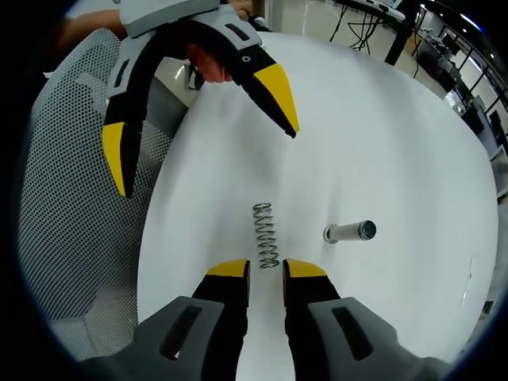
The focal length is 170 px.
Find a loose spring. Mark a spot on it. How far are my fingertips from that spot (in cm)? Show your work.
Where the fingertips would meet: at (265, 264), depth: about 12.5 cm
Loose spring: at (266, 233), depth: about 13.3 cm
Forward = object depth - fingertip depth = 13.3 - 12.5 = 0.8 cm
Right of the fingertips: about 0.1 cm
Down from the fingertips: about -2.4 cm
Straight-line distance = sqrt(forward^2 + right^2 + down^2) = sqrt(0.8^2 + 0.1^2 + (-2.4)^2) = 2.5 cm
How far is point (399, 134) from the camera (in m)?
0.164
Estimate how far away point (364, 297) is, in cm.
10.9
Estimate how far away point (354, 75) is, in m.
0.203
